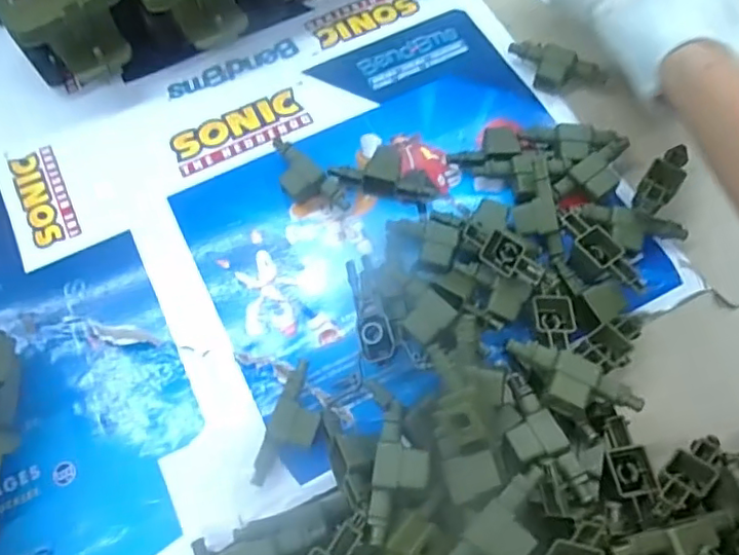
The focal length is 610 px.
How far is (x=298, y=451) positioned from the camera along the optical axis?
1.040 ft

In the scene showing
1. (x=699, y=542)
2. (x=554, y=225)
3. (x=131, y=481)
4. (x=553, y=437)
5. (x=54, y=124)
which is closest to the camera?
(x=699, y=542)

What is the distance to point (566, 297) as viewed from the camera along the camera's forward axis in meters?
0.341

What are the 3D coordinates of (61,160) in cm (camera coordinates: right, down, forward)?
(-21.1, -8.0, 41.1)

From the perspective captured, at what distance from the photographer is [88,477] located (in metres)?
0.326

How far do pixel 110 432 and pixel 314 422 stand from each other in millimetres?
115

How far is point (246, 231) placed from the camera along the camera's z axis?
38.6cm

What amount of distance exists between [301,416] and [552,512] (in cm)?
13.0

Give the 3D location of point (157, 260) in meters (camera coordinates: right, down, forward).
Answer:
(-0.132, -0.011, 0.376)

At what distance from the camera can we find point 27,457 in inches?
12.92

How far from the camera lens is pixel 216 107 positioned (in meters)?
0.429

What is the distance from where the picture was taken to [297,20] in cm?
46.2

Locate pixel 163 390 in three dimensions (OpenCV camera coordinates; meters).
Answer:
(-0.117, 0.064, 0.343)

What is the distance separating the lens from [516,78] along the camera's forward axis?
1.419ft

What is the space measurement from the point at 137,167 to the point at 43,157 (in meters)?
0.067

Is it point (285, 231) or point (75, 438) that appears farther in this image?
point (285, 231)

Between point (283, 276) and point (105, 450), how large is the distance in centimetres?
13.9

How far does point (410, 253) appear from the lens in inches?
14.21

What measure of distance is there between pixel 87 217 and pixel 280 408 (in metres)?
0.190

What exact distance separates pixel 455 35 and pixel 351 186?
0.498 feet

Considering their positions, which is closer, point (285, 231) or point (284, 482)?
point (284, 482)

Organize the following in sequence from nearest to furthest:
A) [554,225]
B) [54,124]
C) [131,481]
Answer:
[131,481], [554,225], [54,124]

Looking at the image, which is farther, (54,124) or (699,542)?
(54,124)
